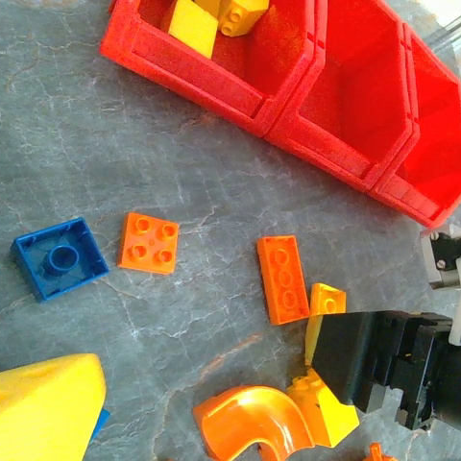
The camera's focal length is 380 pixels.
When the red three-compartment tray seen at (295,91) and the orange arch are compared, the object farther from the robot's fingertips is the red three-compartment tray.
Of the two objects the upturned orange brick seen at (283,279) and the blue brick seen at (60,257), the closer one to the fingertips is the blue brick.
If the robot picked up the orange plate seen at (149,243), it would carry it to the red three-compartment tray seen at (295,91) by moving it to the right in the frame.
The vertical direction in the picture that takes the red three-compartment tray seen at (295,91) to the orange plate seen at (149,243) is down.
